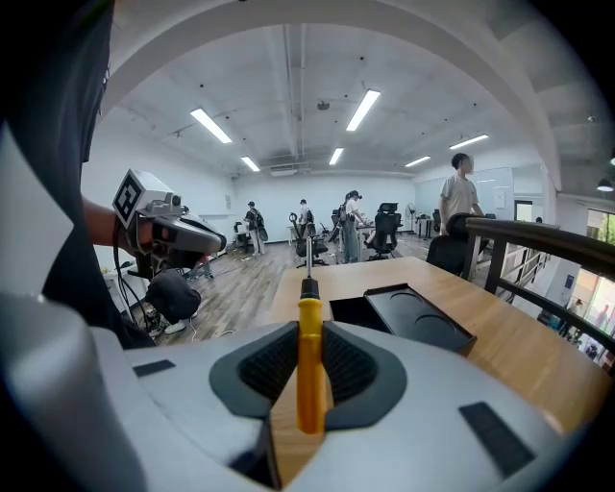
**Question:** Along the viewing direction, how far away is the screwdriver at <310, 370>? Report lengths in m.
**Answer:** About 0.090 m

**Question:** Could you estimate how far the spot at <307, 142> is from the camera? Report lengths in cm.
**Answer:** About 390.3 cm

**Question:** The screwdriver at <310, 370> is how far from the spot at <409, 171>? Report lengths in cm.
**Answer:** About 751.3 cm

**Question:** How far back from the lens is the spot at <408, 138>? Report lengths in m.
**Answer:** About 3.485 m

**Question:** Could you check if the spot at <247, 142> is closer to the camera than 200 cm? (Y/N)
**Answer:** N

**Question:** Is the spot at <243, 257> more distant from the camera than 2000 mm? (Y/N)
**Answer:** Y

